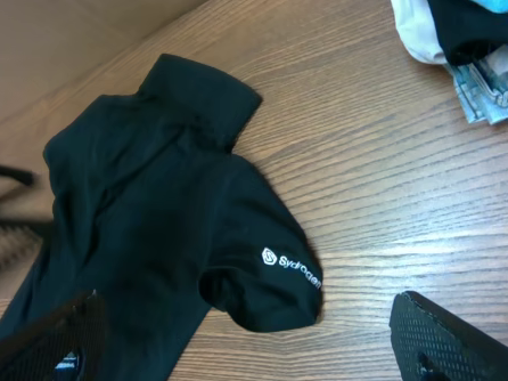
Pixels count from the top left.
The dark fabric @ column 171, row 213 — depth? 0.474 metres.
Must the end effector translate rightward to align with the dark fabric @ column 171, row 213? No.
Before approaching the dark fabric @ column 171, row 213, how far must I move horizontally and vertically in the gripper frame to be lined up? Left by 0.099 metres, down by 0.172 metres.
